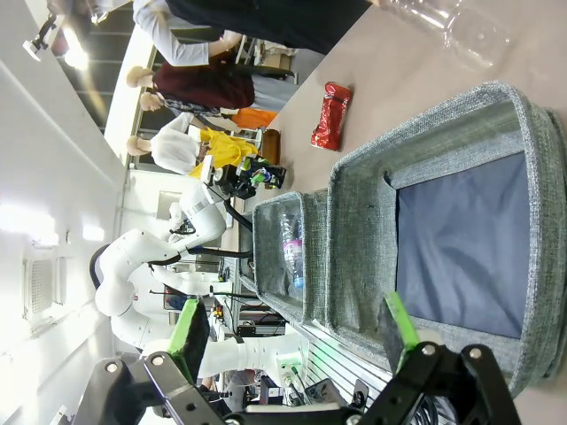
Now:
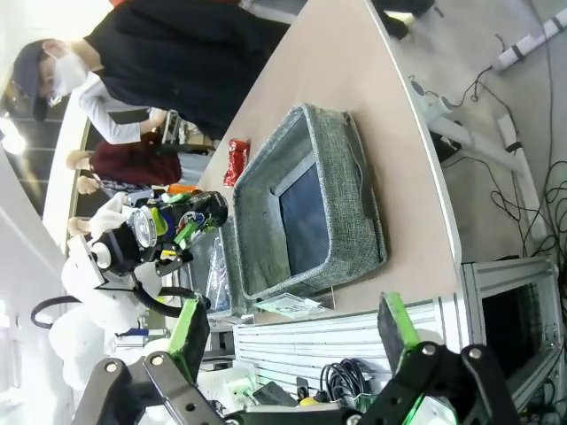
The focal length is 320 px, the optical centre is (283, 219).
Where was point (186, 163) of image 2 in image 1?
[260, 87]
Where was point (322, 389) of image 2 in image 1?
hidden
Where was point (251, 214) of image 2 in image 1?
[352, 207]
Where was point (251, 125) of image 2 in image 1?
[355, 64]
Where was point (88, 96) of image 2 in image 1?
[147, 12]
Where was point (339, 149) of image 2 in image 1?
[558, 195]
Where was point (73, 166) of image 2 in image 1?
[135, 83]
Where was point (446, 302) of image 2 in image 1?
out of view
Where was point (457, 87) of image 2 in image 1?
out of view
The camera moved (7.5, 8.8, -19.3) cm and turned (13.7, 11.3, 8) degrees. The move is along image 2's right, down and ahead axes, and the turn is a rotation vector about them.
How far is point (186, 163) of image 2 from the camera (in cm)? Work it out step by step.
Match in image 1: (260, 87)
Lens distortion: too large to triangulate
Depth by eye: about 264.5 cm
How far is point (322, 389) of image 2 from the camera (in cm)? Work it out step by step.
Match in image 1: hidden, so can't triangulate
Depth by eye: about 69.4 cm
